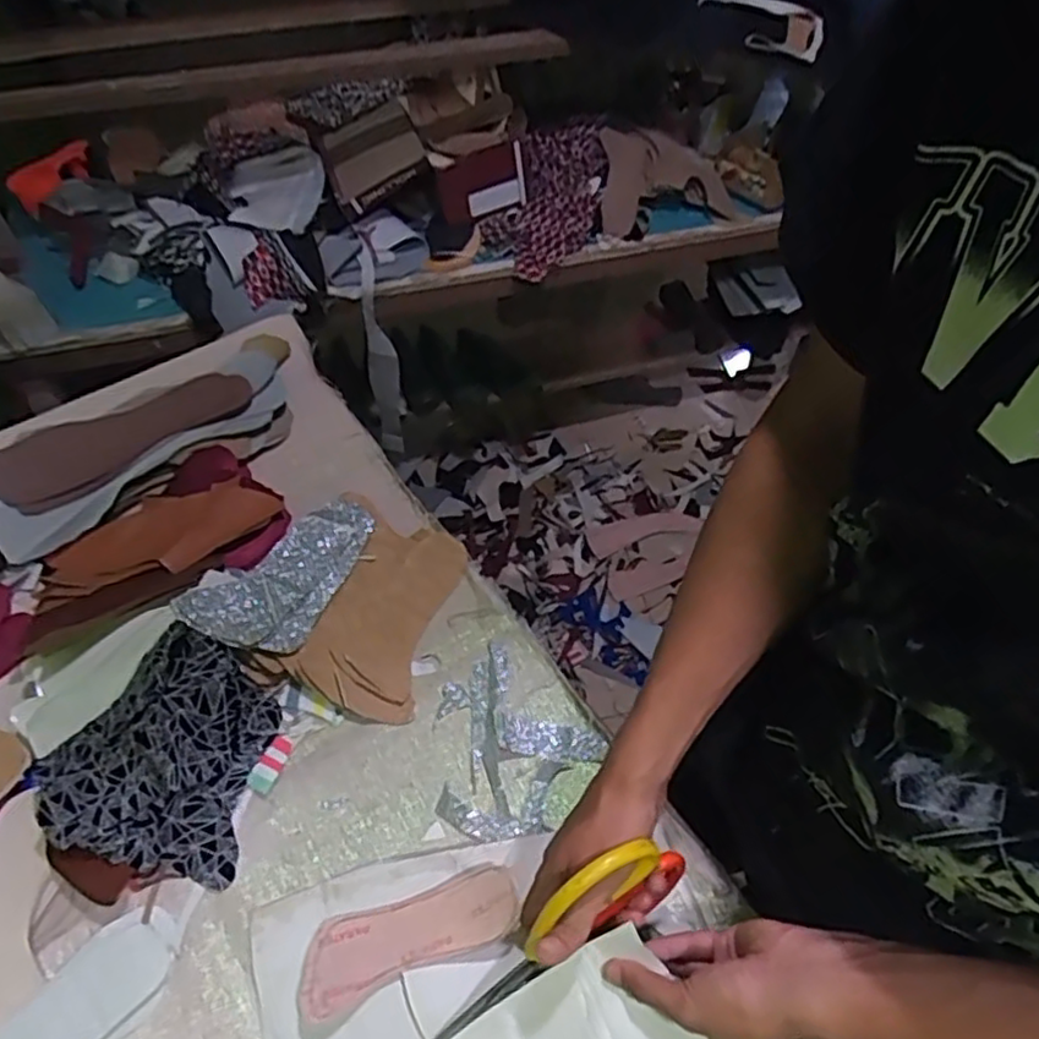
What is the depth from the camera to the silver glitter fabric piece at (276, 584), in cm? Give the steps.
Edges: (195, 631), (373, 516)
Actual span parallel to the image plane ≈ 18.7 cm
Apparent span = √((373 - 195)² + (631 - 516)²) = 212 px
Focal length ≈ 780 px
Distance = focal length · actual span / apparent span = 780 · 18.7 / 212 = 68.8 cm
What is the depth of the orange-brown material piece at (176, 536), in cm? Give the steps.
Edges: (48, 570), (282, 502)
Actual span parallel to the image plane ≈ 22.8 cm
Apparent span = √((282 - 48)² + (570 - 502)²) = 244 px
Distance = focal length · actual span / apparent span = 780 · 22.8 / 244 = 72.9 cm
